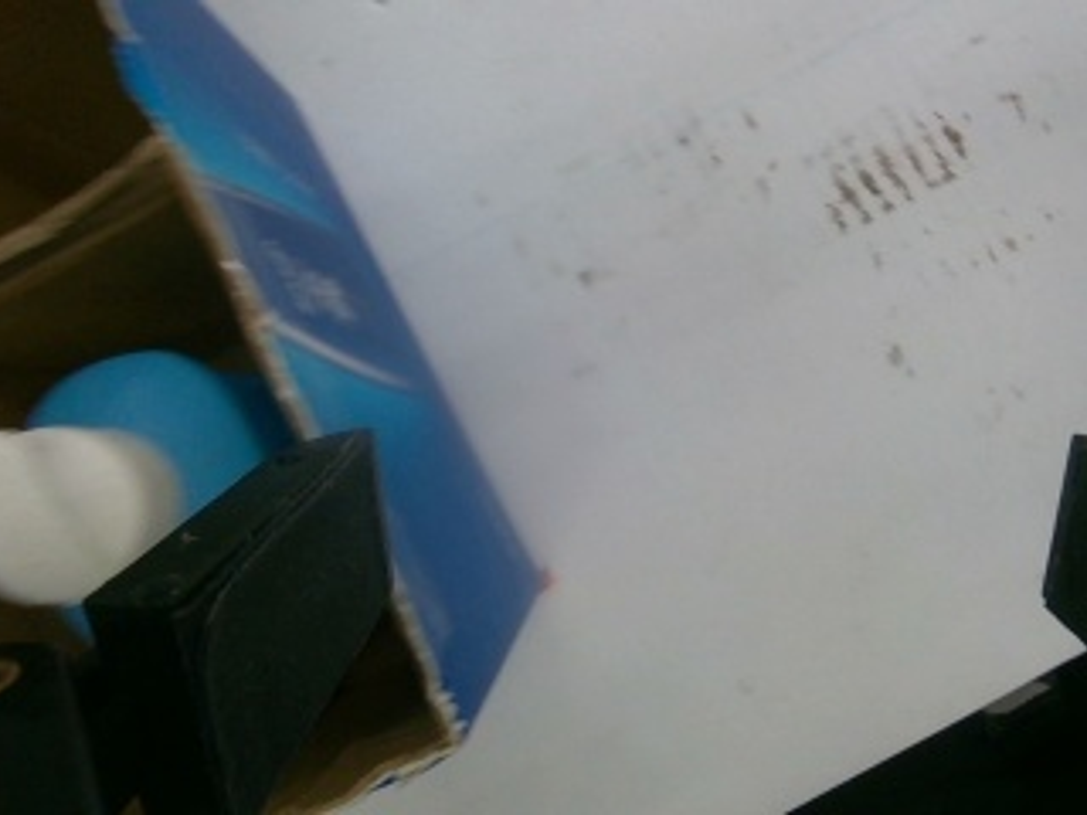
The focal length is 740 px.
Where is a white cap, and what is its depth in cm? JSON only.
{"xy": [59, 497], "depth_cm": 12.9}
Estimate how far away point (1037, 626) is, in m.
0.336
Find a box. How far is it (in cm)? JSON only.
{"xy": [127, 232], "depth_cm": 18.3}
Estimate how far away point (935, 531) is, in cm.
33.4
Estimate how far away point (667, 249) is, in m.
0.330
